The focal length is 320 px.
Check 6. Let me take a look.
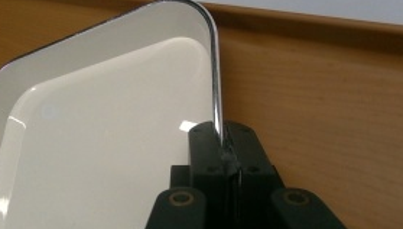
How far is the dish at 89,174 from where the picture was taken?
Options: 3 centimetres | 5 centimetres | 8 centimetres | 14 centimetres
14 centimetres
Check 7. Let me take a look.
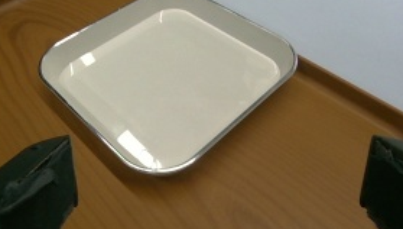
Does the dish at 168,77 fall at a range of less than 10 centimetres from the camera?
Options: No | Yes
No
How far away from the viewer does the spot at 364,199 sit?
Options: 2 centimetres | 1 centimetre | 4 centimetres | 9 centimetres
9 centimetres
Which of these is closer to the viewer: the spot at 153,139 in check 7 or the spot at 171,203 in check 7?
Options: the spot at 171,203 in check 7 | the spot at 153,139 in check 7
the spot at 171,203 in check 7
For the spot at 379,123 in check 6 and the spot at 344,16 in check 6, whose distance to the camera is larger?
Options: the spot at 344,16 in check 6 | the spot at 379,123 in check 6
the spot at 344,16 in check 6
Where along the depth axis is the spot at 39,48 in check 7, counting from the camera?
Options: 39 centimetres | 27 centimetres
27 centimetres
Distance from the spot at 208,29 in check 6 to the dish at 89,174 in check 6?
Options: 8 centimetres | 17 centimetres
8 centimetres
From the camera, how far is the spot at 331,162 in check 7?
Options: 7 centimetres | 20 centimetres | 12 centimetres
20 centimetres
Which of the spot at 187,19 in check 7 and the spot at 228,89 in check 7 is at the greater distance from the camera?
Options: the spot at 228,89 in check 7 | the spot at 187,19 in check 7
the spot at 187,19 in check 7
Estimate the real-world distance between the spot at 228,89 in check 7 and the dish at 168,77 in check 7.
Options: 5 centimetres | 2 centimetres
5 centimetres
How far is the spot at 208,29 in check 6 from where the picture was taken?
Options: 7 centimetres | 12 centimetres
12 centimetres
